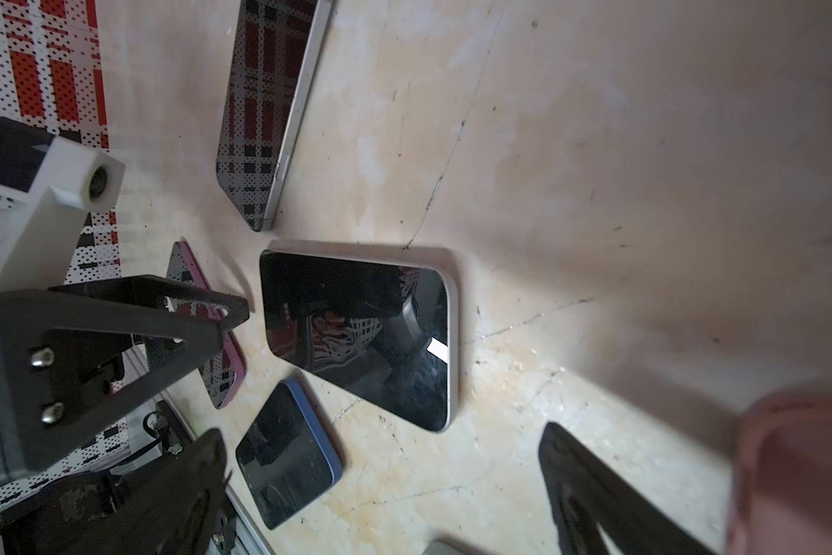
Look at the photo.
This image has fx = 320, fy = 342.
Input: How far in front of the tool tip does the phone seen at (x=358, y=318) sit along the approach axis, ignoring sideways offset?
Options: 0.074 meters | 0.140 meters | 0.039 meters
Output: 0.074 meters
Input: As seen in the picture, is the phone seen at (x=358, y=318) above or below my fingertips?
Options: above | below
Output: above
